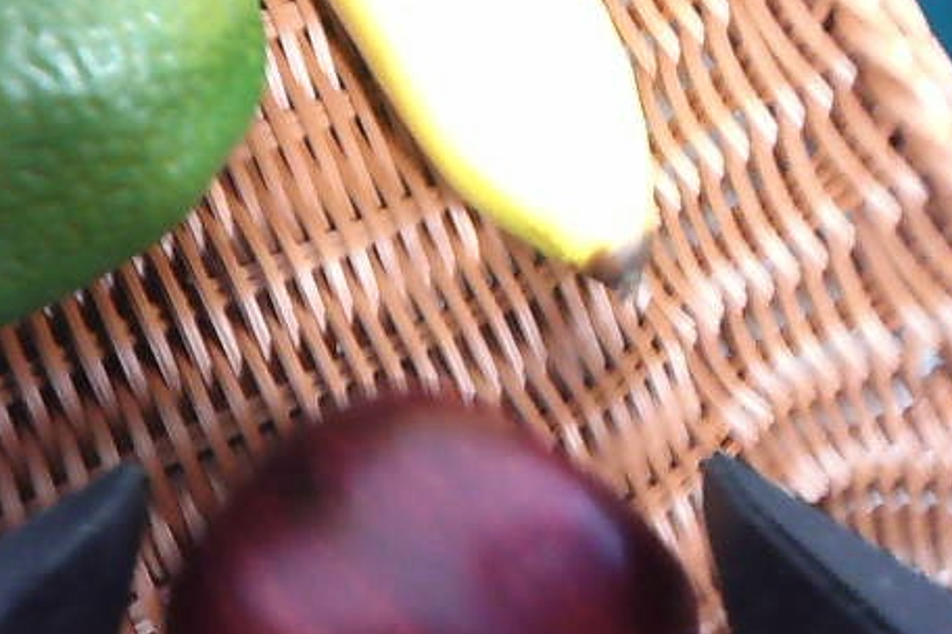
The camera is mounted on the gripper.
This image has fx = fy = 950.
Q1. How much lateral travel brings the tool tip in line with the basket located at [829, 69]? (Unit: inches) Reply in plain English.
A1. Lining my fingers up with the basket located at [829, 69] takes a sideways move of 2.4 inches right.

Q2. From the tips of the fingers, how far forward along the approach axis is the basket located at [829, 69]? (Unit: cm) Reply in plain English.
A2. Ignoring sideways offset, the basket located at [829, 69] is ahead of the fingertips along the gripper's axis by 4.2 centimeters.

